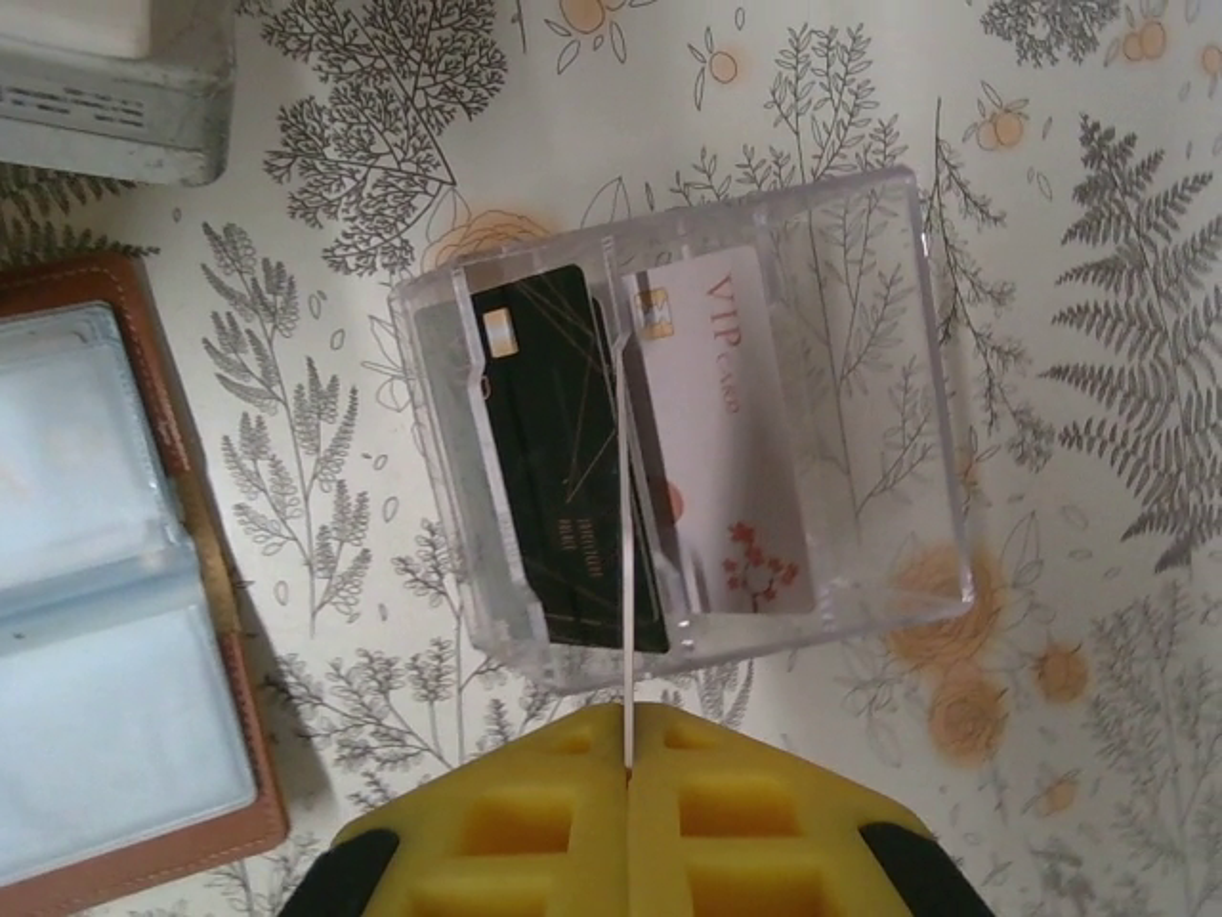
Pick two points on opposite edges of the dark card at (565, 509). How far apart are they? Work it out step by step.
True size ≈ 9.1 cm
Edges: (534, 277), (584, 644)
Apparent size = √((584 − 534)² + (644 − 277)²) = 370 px
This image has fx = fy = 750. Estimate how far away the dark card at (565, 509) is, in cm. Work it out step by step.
Depth = focal length × true size ÷ apparent size = 750 × 9.1 ÷ 370 = 18.4 cm
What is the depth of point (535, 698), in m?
0.220
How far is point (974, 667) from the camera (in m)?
0.250
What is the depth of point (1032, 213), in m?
0.236
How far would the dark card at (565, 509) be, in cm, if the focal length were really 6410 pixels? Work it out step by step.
Depth = focal length × true size ÷ apparent size = 6410 × 9.1 ÷ 370 = 157.7 cm
